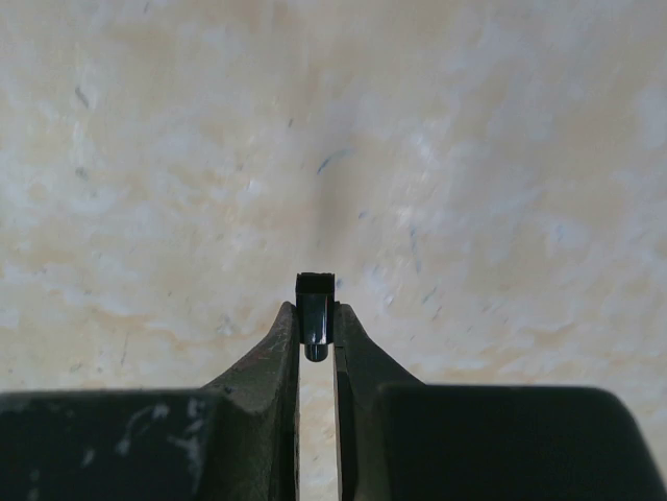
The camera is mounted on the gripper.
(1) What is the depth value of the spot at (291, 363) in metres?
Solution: 0.093 m.
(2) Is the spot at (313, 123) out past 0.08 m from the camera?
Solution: Yes.
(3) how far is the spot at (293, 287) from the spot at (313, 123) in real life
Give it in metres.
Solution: 0.076 m.
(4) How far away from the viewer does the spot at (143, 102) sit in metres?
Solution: 0.163 m.
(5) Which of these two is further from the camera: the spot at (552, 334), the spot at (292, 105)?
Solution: The spot at (552, 334).
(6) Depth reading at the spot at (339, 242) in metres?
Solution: 0.188 m.
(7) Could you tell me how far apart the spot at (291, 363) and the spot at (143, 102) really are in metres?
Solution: 0.129 m.
